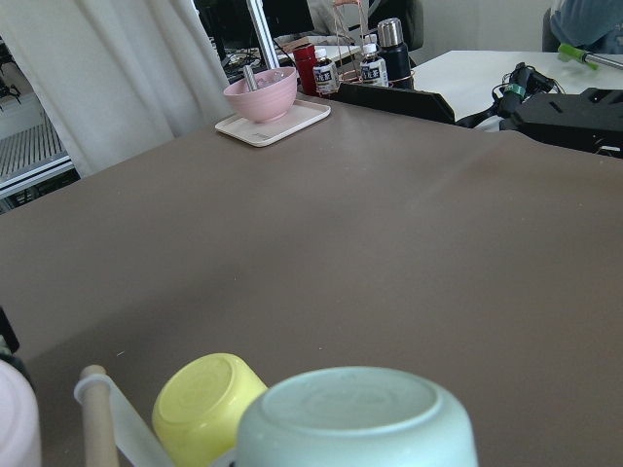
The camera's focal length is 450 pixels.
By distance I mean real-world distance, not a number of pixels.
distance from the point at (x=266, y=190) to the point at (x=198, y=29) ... 123.4 cm
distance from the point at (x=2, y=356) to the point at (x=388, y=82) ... 108.7 cm
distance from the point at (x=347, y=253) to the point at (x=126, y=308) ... 31.5 cm
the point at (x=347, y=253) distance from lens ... 58.9 cm
